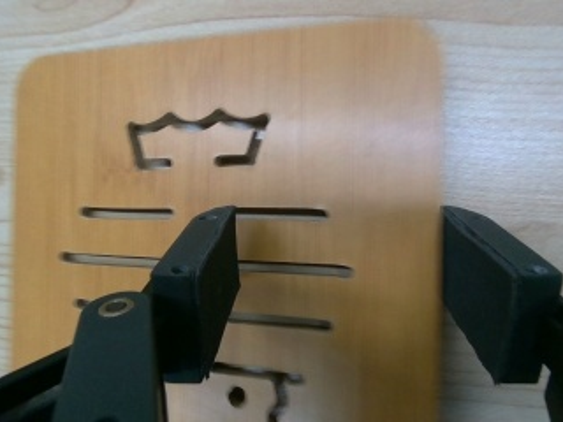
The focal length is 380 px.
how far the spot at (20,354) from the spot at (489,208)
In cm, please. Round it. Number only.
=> 16
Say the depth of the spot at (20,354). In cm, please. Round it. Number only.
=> 14
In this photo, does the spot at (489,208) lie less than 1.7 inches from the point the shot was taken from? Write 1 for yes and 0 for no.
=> 0
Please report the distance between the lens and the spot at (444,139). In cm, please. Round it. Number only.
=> 10
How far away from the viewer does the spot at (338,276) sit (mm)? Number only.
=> 91
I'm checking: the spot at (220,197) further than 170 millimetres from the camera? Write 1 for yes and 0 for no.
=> 0
